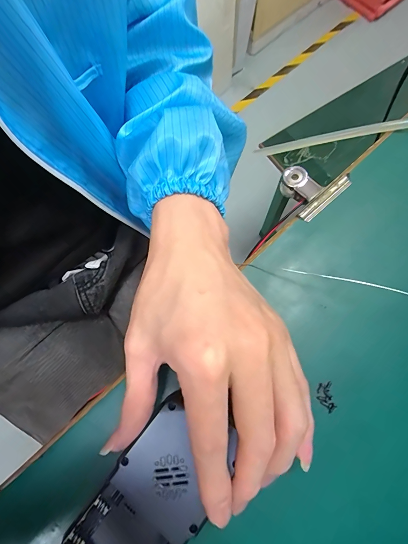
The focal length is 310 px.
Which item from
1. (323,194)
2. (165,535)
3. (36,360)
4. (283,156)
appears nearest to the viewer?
(165,535)

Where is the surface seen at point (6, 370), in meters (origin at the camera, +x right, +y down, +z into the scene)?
(-0.217, 0.108, 0.337)

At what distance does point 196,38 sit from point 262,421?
0.310m

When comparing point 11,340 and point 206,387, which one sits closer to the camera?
point 206,387

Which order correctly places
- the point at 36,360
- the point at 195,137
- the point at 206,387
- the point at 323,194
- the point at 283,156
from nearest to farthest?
the point at 206,387 < the point at 195,137 < the point at 323,194 < the point at 36,360 < the point at 283,156

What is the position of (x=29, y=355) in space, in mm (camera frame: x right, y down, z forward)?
(-198, 95, 348)

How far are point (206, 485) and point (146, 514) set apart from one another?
4.3 centimetres

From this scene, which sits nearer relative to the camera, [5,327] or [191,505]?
[191,505]

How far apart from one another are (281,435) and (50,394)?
0.272 meters

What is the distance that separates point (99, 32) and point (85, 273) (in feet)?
0.755

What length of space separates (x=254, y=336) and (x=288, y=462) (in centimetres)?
7.1

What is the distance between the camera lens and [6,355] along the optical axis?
34.5 cm

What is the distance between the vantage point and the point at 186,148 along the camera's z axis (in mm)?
206

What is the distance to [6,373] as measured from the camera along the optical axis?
336 mm

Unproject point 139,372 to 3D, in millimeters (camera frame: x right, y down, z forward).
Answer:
(-38, 59, 179)

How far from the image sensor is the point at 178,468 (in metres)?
0.172

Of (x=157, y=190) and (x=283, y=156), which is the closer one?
(x=157, y=190)

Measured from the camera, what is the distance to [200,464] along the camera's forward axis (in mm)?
152

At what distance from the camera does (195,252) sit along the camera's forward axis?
18.4 centimetres

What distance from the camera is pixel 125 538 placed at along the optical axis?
0.170 m

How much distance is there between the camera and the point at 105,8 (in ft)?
0.667

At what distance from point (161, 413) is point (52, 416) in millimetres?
210

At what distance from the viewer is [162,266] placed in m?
0.181
